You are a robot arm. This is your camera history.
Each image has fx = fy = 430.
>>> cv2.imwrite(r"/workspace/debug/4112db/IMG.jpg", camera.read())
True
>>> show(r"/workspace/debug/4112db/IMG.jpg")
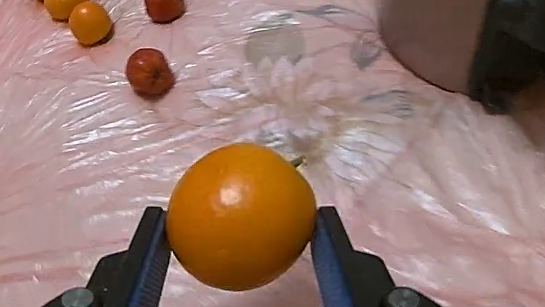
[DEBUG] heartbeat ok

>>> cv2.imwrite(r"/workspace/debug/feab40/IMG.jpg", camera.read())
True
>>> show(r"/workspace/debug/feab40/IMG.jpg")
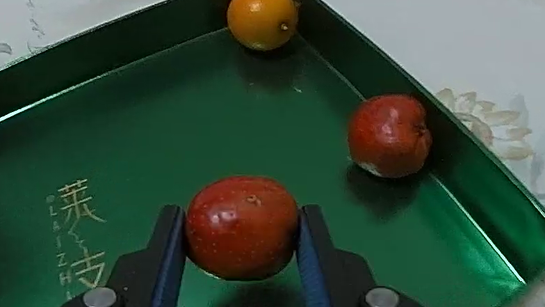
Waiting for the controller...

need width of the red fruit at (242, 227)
3.0 centimetres

